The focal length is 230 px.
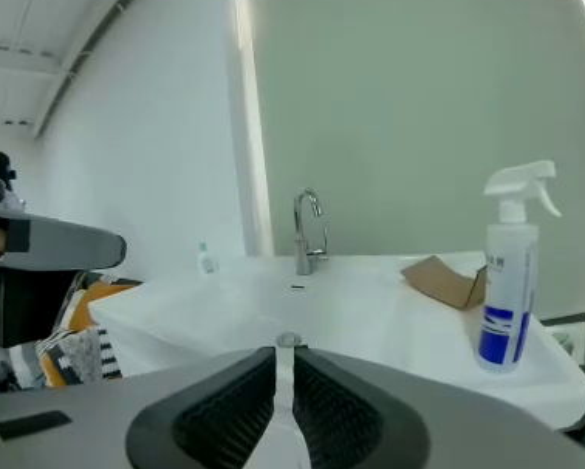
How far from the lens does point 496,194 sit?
0.707 feet

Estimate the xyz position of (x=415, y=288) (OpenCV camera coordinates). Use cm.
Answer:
(29.9, 13.1, 51.9)

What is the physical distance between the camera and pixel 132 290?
0.67 meters

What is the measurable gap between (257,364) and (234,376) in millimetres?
14

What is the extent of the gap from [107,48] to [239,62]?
1.46 meters

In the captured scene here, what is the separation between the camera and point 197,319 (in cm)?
48.3

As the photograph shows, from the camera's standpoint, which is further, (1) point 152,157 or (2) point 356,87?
(1) point 152,157

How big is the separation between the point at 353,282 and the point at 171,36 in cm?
147.0

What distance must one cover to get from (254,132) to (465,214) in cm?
88.4

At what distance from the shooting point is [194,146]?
3.023 ft

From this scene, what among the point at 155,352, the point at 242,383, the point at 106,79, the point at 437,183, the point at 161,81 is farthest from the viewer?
the point at 106,79

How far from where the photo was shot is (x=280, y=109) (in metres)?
0.91

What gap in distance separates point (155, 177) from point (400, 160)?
113.6cm

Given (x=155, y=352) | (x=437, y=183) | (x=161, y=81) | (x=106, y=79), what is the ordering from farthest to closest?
(x=106, y=79) > (x=161, y=81) > (x=437, y=183) > (x=155, y=352)

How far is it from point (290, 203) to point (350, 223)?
26.4cm

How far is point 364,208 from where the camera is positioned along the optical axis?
32.86 inches

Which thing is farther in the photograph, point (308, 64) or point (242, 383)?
point (308, 64)

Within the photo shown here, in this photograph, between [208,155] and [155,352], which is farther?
[208,155]

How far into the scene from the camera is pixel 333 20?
738mm

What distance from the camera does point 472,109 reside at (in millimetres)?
614

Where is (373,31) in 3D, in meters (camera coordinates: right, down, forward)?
(0.318, -0.771, 0.689)

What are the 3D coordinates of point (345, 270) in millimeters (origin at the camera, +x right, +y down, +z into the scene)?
(160, 107, 680)

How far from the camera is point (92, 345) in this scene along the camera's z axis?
73.8 centimetres
